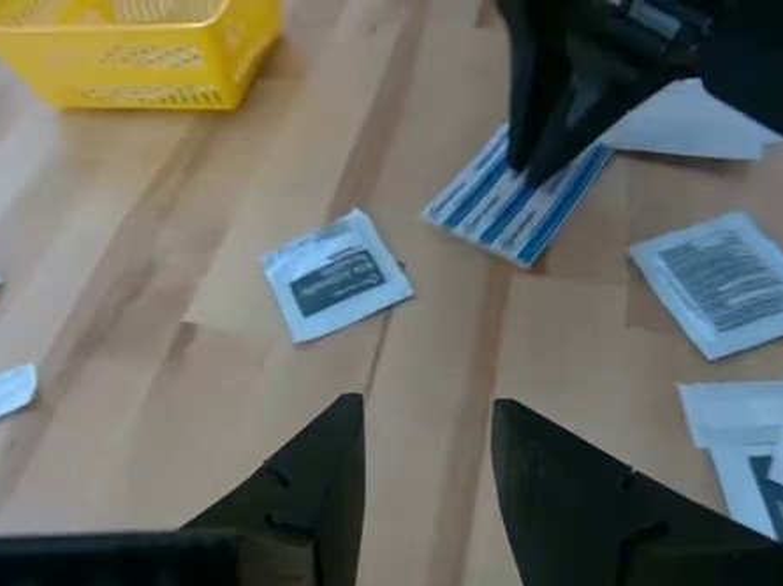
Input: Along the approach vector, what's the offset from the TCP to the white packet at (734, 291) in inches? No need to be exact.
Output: 4 inches
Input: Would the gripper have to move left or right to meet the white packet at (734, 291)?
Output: right
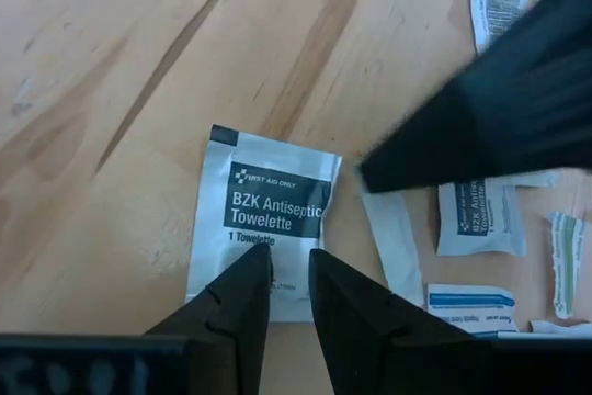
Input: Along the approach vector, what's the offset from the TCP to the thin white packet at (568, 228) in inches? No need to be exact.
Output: 3 inches
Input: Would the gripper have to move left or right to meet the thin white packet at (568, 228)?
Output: right
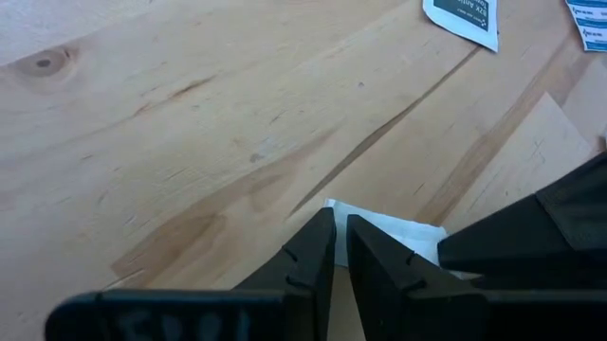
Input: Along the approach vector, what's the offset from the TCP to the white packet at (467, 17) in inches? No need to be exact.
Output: 3 inches
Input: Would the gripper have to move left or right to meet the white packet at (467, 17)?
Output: right
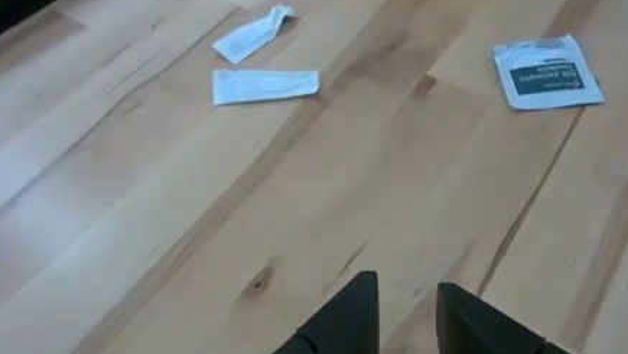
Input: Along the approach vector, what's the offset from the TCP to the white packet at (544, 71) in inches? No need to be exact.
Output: 7 inches
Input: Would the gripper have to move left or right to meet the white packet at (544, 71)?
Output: right
